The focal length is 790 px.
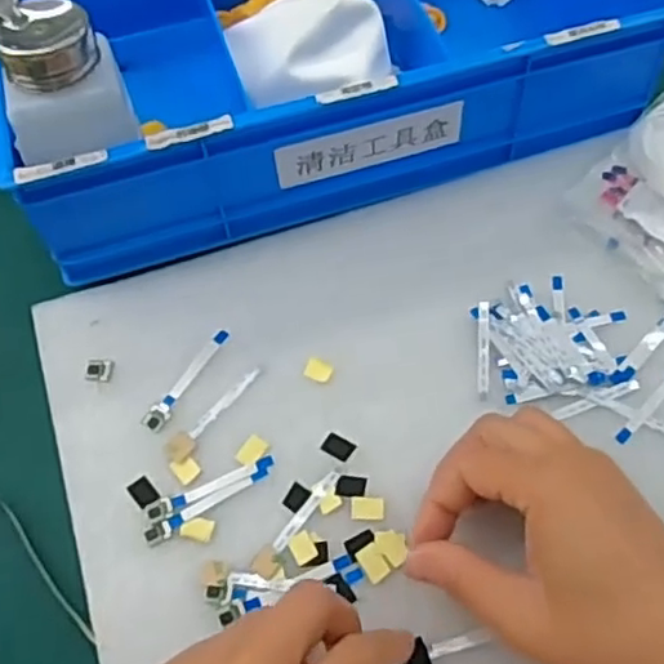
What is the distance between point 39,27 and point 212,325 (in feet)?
0.512

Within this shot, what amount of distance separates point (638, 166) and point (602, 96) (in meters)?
0.045

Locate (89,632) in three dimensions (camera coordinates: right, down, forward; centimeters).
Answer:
(-10.2, 12.7, 35.1)

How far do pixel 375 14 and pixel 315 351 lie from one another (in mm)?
189

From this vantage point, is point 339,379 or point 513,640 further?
point 339,379

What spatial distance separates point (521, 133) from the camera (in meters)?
0.430

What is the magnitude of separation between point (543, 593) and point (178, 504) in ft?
0.549

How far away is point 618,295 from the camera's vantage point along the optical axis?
0.399 metres

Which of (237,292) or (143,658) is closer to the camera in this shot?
(143,658)

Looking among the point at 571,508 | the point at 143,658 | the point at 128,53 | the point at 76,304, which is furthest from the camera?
the point at 128,53

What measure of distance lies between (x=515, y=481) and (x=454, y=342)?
102 mm

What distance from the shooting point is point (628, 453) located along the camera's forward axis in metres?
0.371

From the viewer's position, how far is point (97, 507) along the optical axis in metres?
0.371

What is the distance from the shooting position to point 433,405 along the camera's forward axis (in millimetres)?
384

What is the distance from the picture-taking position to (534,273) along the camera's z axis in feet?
1.343

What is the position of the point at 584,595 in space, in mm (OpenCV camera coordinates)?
(91, 94, 284)

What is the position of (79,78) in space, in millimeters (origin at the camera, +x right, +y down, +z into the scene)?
(-109, -110, 347)

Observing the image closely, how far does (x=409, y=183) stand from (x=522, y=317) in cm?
9.8

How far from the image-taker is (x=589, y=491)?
0.293 metres

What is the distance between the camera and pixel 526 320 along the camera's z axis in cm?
39.8

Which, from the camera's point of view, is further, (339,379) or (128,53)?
(128,53)

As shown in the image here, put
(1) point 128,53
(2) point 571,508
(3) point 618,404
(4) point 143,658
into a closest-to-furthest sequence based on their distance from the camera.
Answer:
(2) point 571,508 → (4) point 143,658 → (3) point 618,404 → (1) point 128,53

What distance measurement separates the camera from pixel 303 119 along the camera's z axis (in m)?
0.370
